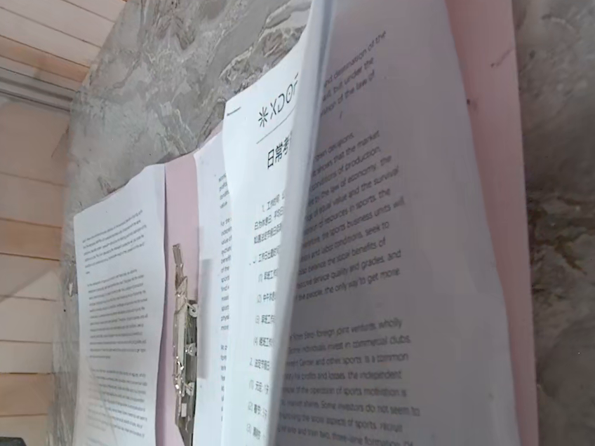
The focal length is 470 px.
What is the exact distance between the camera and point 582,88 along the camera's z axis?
14.9 cm

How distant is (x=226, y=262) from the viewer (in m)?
0.281

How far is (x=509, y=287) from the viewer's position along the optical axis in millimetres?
150

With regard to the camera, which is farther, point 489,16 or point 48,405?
point 48,405

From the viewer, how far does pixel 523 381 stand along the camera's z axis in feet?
0.466

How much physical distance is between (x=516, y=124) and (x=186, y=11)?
12.74 inches

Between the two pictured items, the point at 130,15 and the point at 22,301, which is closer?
the point at 130,15

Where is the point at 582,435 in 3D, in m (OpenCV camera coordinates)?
(0.075, 0.054, 0.130)

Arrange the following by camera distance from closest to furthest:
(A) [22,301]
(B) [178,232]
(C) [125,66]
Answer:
1. (B) [178,232]
2. (C) [125,66]
3. (A) [22,301]

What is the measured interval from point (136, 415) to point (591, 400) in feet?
1.074

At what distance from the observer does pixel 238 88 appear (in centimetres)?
31.3

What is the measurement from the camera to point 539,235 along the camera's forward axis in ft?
0.488

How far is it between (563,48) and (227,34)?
232 millimetres

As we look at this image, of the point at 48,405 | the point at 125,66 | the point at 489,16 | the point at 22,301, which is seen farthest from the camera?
the point at 22,301

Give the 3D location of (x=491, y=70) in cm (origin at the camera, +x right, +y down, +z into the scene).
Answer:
(6.2, -4.5, 16.9)

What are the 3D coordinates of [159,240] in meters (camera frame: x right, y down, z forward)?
(-0.111, 0.014, 0.364)

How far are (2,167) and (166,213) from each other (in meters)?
0.562

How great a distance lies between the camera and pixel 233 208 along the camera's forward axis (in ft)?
0.925

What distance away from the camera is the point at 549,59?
6.19 inches

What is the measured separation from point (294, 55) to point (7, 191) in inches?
27.31

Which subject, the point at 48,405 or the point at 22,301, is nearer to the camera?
the point at 48,405

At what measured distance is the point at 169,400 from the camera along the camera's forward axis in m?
0.327

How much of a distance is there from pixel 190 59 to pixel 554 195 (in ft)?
1.013
